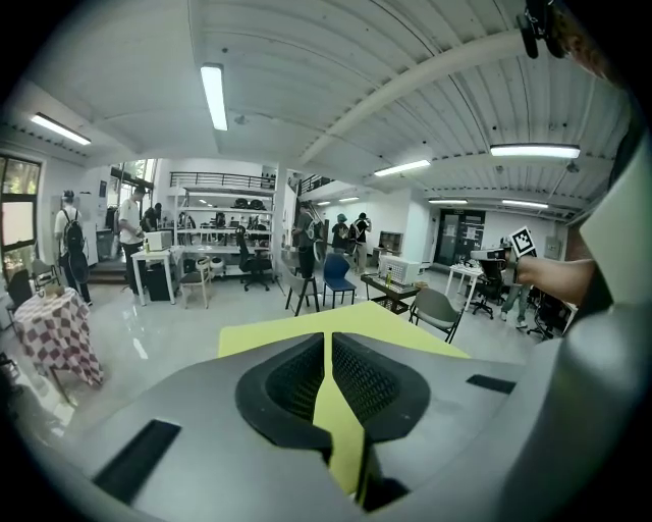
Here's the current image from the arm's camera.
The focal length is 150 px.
**Question:** Which of these is closer to the viewer: the point at column 267, row 122 or the point at column 463, row 231?
**Answer:** point at column 267, row 122

**Question:** Is the point at column 292, row 314 nearer the camera than the point at column 267, row 261, or is it the reverse?
**Answer:** point at column 292, row 314

**Question:** Could you work out the distance between the point at column 267, row 261 and the point at column 267, row 122, in meters? Number only.
**Answer:** 3.15

**Question:** What's the range from the camera to the point at column 390, row 282, in meters? Number only.
**Answer:** 2.10

**Question:** Camera-to-point at column 470, row 235 range, in meters? Number only.
**Answer:** 5.81

**Question:** What is the distance between the camera and the point at column 452, row 160, in meters? Number only.
**Answer:** 2.92

